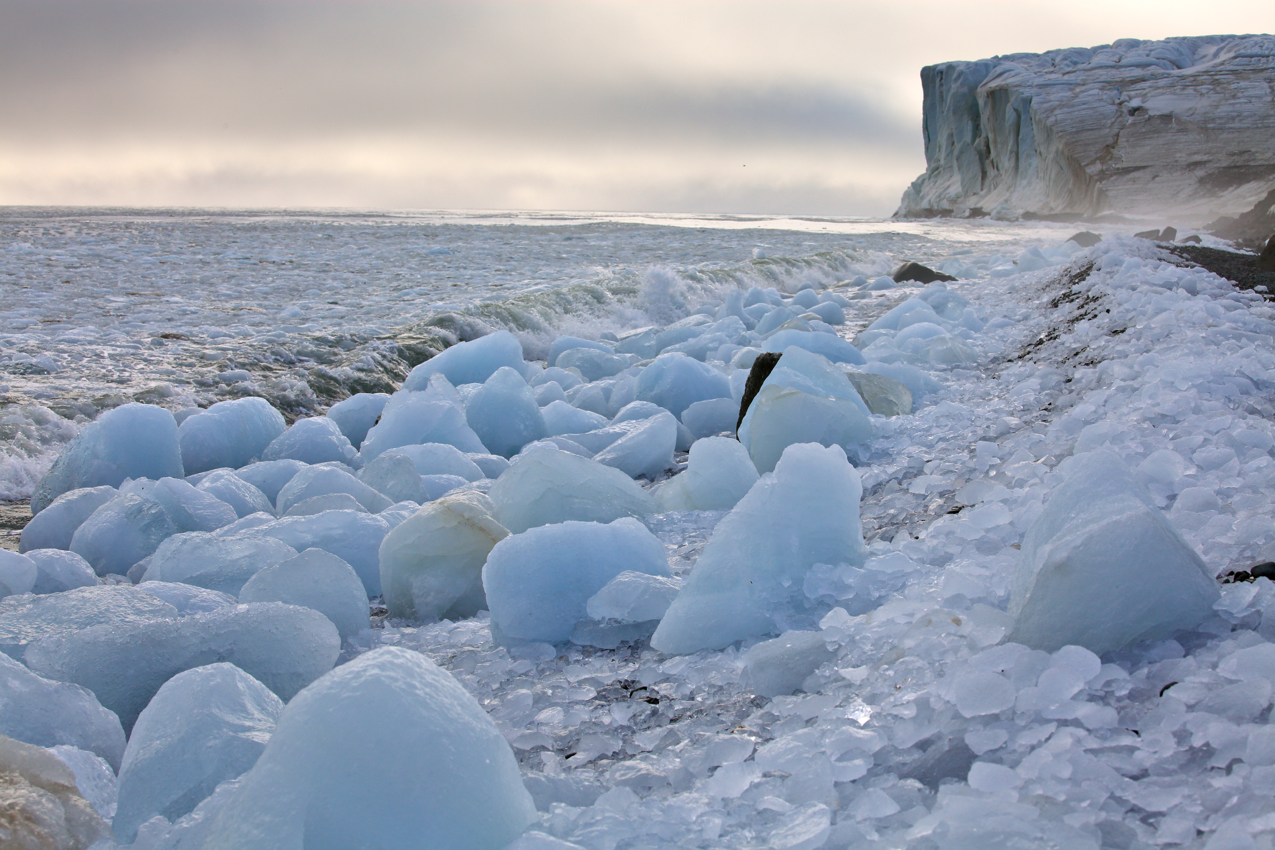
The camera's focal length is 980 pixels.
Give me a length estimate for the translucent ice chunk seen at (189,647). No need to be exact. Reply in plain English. It measures roughly 0.9 m.
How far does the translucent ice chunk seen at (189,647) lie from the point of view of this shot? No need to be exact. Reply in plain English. Roughly 2.8 m.
